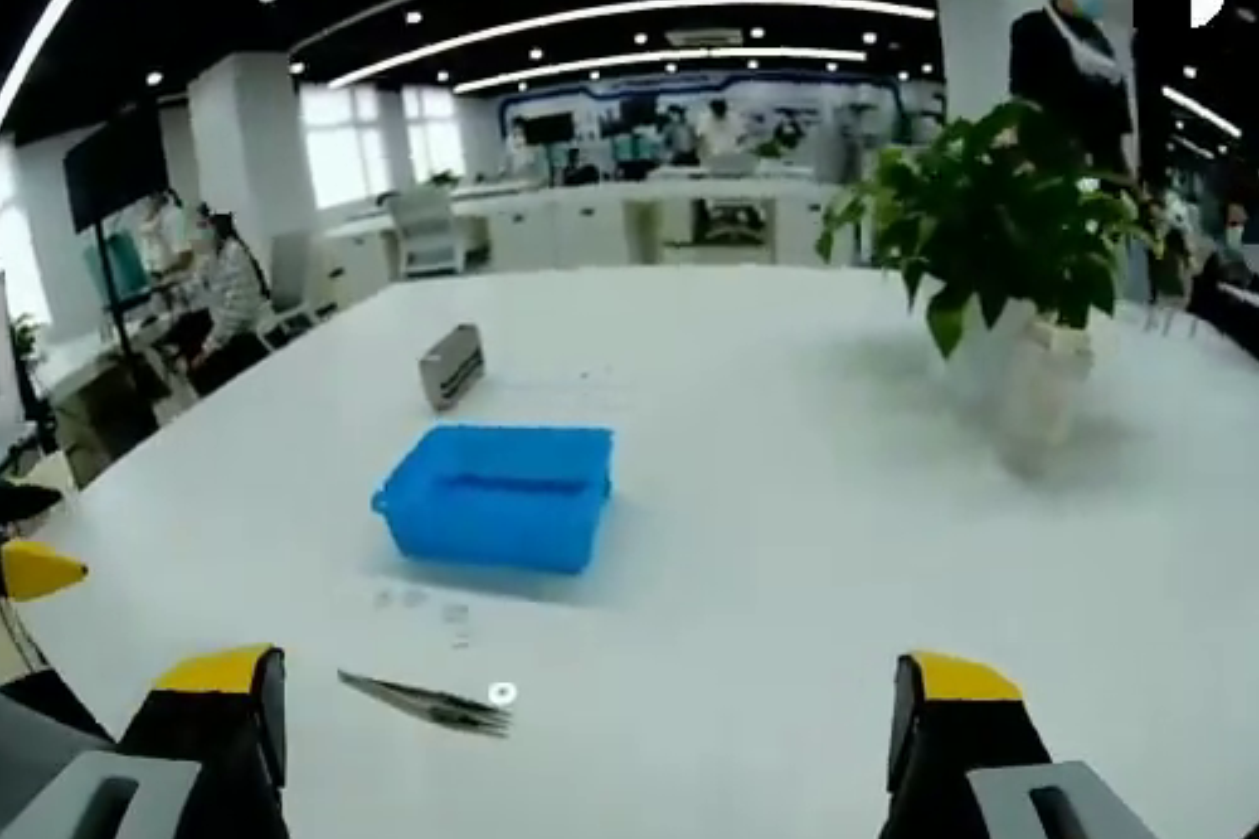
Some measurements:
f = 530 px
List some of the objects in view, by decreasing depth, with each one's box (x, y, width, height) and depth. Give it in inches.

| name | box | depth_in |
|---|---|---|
| black computer monitor | [619, 93, 38, 38] | 180.0 |
| gray stapler | [421, 325, 62, 86] | 22.3 |
| blue plastic box | [373, 426, 239, 148] | 12.9 |
| metal tweezers | [337, 670, 174, 68] | 9.8 |

